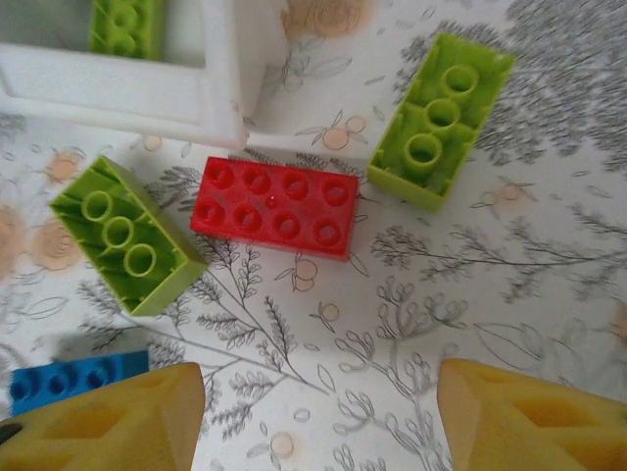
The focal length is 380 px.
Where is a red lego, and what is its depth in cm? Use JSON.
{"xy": [275, 208], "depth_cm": 14.9}
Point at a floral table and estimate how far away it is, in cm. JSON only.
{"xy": [548, 294], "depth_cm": 14.7}
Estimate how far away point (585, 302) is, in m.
0.14
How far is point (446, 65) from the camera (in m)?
0.15
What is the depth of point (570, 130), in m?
0.16
